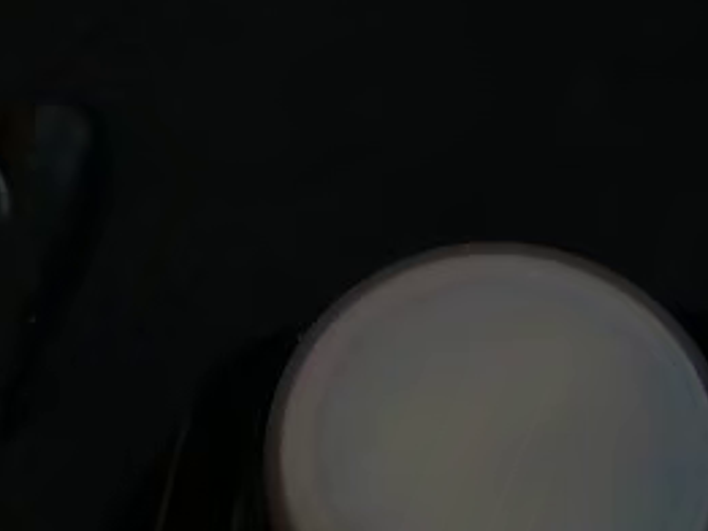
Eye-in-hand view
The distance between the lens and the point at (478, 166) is 0.649 meters.
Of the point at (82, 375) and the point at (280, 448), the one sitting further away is the point at (82, 375).
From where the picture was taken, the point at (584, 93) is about 0.649 meters away.
